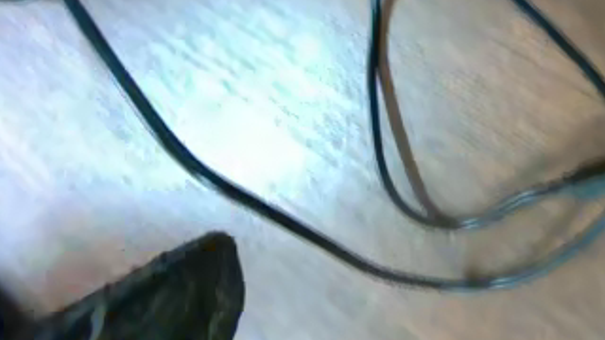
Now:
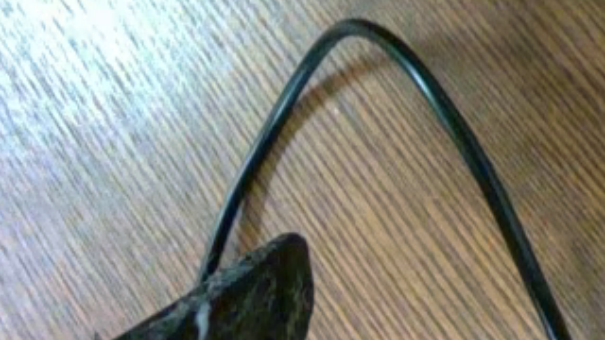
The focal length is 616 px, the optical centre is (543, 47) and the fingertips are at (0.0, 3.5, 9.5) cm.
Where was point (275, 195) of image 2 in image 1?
[393, 61]
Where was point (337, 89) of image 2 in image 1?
out of view
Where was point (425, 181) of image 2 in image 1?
[474, 11]
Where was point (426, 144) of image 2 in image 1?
out of view
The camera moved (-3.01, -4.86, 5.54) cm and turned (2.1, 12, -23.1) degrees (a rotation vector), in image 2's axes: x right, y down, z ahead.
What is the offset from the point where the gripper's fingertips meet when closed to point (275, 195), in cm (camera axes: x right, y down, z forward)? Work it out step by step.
Match in image 1: (393, 61)
Lens distortion: small
Corrected for the turn = (393, 61) rotated by (-2.1, -12, 23.1) degrees = (253, -7)
Shift in y = -7 - 195 = -202 px
Pixels from centre = -7 - 47 = -54 px
Depth = (focal length × move down - pixels from centre × move ahead) / shift = (616 × (-4.86) - (-54) × 5.54) / (-202) = (-2993.76 - (-299.16)) / (-202) = -2694.6 / (-202) = 13.3 cm
Right of the camera = (x - centre x) × depth / focal length = (275 - 543) × 13.3 / 616 = -5.8 cm
Down from the camera = (y - centre y) × depth / focal length = (195 - 47) × 13.3 / 616 = 3.2 cm
Offset = (right, down, depth) - fingertips = (-5.8, 3.2, 13.3) - (0.0, 3.5, 9.5) = (-5.8, -0.3, 3.8) cm
Between the fingers? no
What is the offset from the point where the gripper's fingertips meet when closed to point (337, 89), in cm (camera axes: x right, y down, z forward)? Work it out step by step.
Match in image 1: out of view, so can't triangulate
Depth by eye ≈ 13.5 cm
Right of the camera = (x - centre x) × depth / focal length = (337 - 543) × 13.5 / 616 = -4.5 cm
Down from the camera = (y - centre y) × depth / focal length = (89 - 47) × 13.5 / 616 = 0.9 cm
Offset = (right, down, depth) - fingertips = (-4.5, 0.9, 13.5) - (0.0, 3.5, 9.5) = (-4.5, -2.6, 4.0) cm
Between the fingers? no
